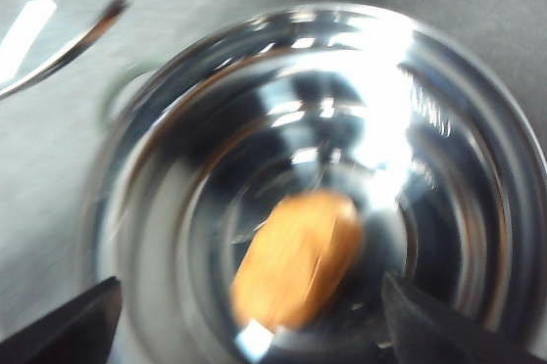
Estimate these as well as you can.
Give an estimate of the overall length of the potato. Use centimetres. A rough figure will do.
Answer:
9 cm, roughly.
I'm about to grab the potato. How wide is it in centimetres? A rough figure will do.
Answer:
Something like 6 cm.
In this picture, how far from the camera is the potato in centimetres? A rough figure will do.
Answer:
24 cm from the camera.
